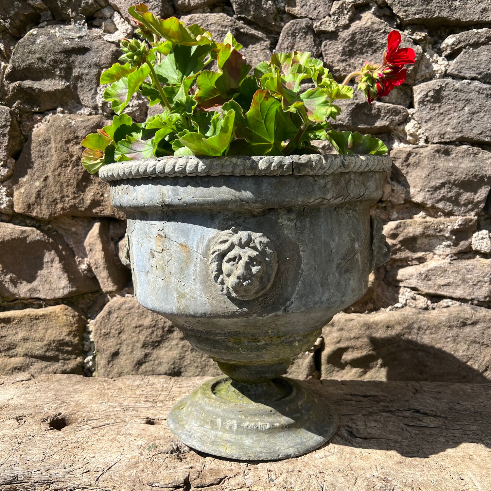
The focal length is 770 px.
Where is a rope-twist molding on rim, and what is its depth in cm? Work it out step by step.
Pixel: (244, 166)
Opposite edges: (99, 172), (391, 162)
Apparent span = √((391 − 99)² + (172 − 162)²) = 292 px
Physical span ≈ 33.0 cm
Distance from the camera = focal length × physical span ÷ apparent span = 770 × 33.0 ÷ 292 = 87.0 cm
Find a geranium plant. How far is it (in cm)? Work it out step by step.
Pixel: (229, 97)
Opposite edges: (106, 97), (403, 79)
Apparent span = √((403 − 106)² + (97 − 79)²) = 298 px
Physical span ≈ 35.4 cm
Distance from the camera = focal length × physical span ÷ apparent span = 770 × 35.4 ÷ 298 = 91.5 cm
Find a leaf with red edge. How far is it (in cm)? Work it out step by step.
Pixel: (170, 28)
Opposite edges: (127, 10), (210, 44)
Apparent span = √((210 − 127)² + (44 − 10)²) = 90 px
Physical span ≈ 10.0 cm
Distance from the camera = focal length × physical span ÷ apparent span = 770 × 10.0 ÷ 90 = 85.6 cm
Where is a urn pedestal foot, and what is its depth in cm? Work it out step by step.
Pixel: (252, 419)
Opposite edges: (167, 417), (336, 421)
Apparent span = √((336 − 167)² + (421 − 417)²) = 169 px
Physical span ≈ 22.4 cm
Distance from the camera = focal length × physical span ÷ apparent span = 770 × 22.4 ÷ 169 = 102.1 cm
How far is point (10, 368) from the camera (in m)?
1.254
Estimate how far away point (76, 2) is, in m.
1.197
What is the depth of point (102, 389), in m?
1.199
